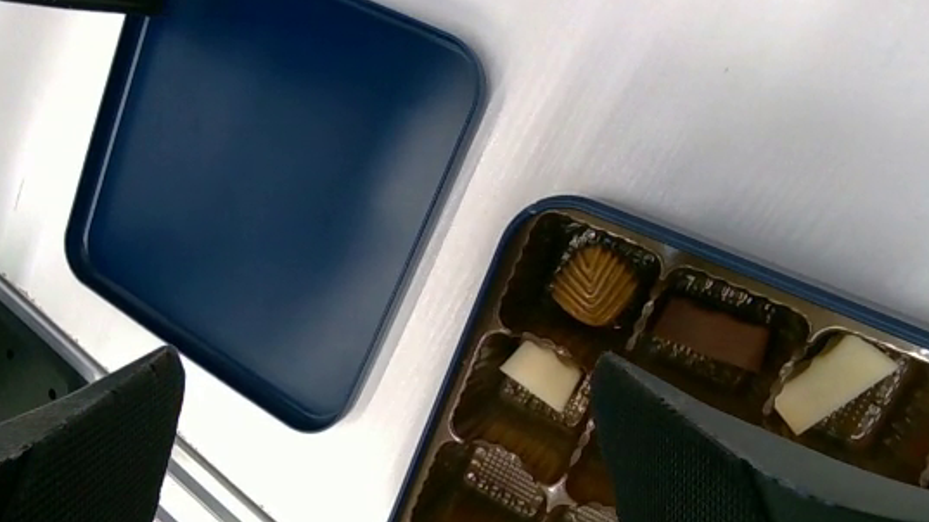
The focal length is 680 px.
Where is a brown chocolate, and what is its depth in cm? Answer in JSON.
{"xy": [715, 334], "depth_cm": 22.1}
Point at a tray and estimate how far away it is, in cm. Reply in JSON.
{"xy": [284, 127], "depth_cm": 30.9}
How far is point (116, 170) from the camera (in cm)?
35.6
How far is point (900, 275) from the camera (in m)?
0.218
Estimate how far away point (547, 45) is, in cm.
25.6
